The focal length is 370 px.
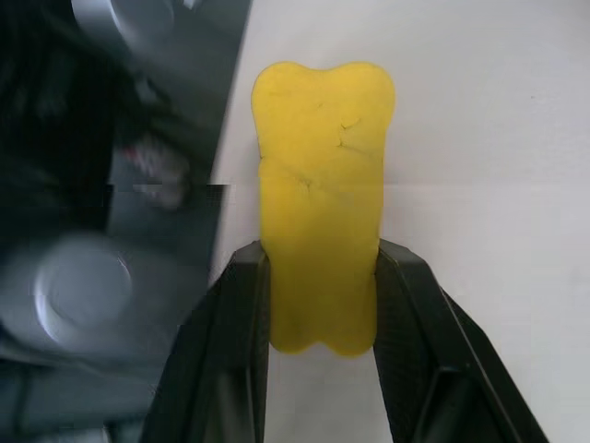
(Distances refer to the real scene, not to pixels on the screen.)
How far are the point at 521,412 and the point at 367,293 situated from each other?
3.7cm

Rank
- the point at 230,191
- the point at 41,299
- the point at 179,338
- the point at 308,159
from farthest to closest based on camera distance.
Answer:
the point at 41,299 → the point at 230,191 → the point at 308,159 → the point at 179,338

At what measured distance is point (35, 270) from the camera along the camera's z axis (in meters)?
0.244

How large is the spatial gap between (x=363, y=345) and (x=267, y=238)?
0.034 m

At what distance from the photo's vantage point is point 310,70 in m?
0.091

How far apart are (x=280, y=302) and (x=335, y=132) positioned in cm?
4.3

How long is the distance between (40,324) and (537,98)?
31.2 centimetres

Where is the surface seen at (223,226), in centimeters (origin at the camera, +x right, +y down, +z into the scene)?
(-2.5, 0.2, 13.5)

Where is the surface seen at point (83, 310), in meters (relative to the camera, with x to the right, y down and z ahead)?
(-0.144, 0.062, 0.251)

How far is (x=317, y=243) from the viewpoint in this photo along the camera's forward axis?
0.087 m

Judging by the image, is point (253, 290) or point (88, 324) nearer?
point (253, 290)

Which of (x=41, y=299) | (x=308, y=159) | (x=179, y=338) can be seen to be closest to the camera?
(x=179, y=338)

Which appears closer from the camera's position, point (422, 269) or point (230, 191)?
point (422, 269)

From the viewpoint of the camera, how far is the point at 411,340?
6.4 cm

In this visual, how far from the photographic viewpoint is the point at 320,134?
0.291ft

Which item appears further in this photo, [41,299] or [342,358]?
[41,299]

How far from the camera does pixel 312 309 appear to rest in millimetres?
87

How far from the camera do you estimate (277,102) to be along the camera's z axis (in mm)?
90

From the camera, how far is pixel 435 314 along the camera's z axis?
0.064 meters

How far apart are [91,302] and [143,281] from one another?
37 millimetres

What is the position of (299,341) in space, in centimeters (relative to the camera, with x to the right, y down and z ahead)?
(0.2, 2.9, 8.9)

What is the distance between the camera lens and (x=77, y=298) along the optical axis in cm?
25.1
